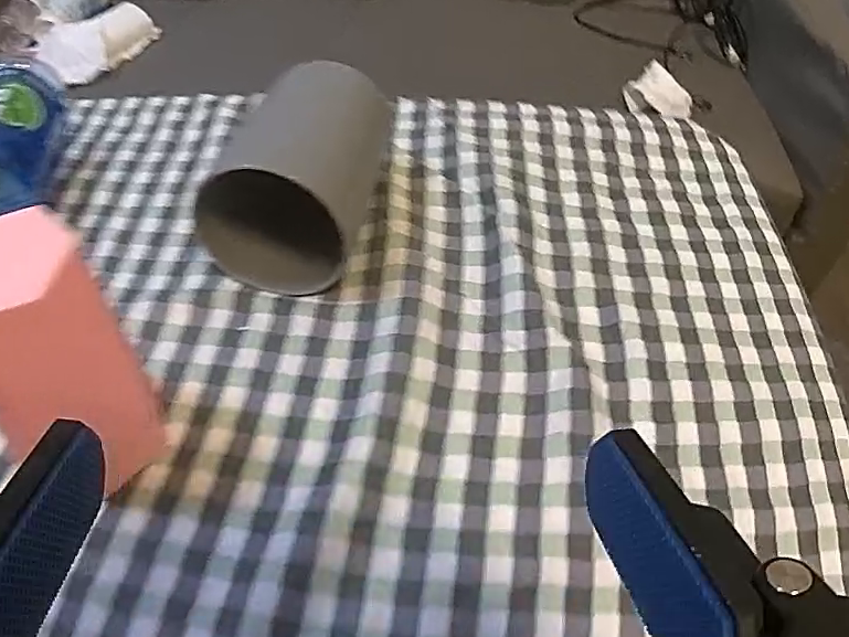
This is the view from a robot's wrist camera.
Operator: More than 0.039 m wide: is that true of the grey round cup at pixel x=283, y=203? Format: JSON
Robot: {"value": true}
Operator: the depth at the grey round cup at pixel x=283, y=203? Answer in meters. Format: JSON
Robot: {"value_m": 0.341}
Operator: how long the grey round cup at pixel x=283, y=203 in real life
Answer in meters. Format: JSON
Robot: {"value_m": 0.115}
